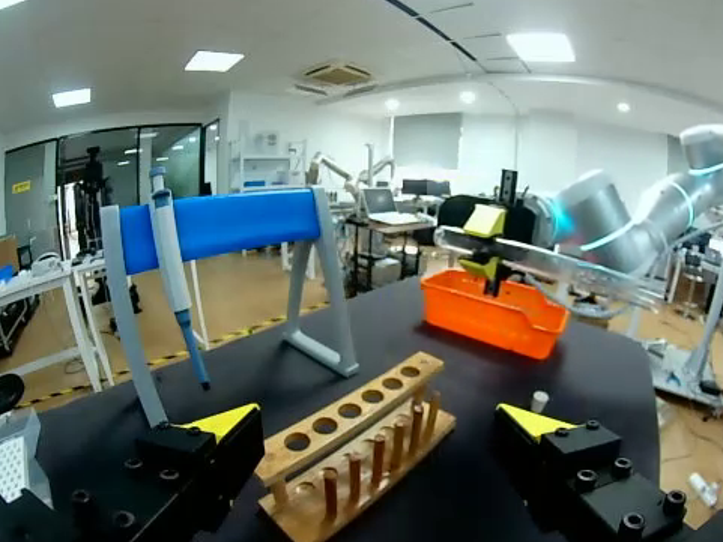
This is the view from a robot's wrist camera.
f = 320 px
depth from camera for the spot at pixel (372,344)
Reply in plain English. -> Roughly 0.56 m from the viewpoint.
Is the spot at pixel (230,102) less than 2.7 m away from where the picture was taken? -> No.
Say the depth of the spot at pixel (427,89). Reply in plain English. -> 4.10 m from the camera.
How far off is the spot at pixel (367,119) from whoever took this picture? Reply in plain English. -> Around 5.96 m.
Check which of the spot at pixel (559,174) and the spot at pixel (397,33) is farther from the camera. Reply in plain English. -> The spot at pixel (559,174) sits farther back.
What depth does the camera see the spot at pixel (185,156) at? Reply in plain English. -> 4.97 m or so.
